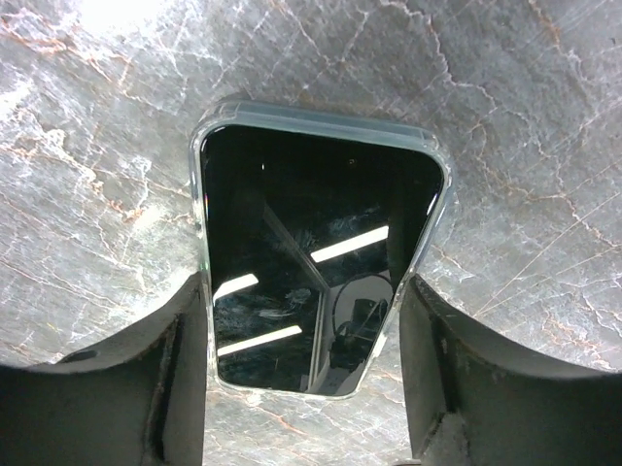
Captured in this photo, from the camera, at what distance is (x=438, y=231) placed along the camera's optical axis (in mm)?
136

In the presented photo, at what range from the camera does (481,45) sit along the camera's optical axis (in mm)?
95

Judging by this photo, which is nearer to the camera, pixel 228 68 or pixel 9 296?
pixel 228 68

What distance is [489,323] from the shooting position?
0.566 ft

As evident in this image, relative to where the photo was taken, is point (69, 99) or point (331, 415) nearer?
point (69, 99)

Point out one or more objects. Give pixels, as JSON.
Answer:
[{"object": "clear case", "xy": [311, 262]}]

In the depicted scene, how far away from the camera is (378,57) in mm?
97

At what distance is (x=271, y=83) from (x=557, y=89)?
3.03 inches

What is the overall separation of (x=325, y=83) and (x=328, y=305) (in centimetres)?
8.2

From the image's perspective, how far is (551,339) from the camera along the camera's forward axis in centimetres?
18.0

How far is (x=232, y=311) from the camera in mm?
151

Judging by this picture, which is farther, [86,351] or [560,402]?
[86,351]

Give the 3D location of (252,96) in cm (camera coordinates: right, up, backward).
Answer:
(-1.8, 3.8, -10.4)

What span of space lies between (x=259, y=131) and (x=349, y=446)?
9.89 inches

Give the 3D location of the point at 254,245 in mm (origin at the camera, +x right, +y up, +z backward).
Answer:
(-21, -3, -128)

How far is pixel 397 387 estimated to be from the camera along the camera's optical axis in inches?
8.39

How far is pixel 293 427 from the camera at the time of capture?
252mm

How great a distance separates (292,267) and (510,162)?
0.257ft
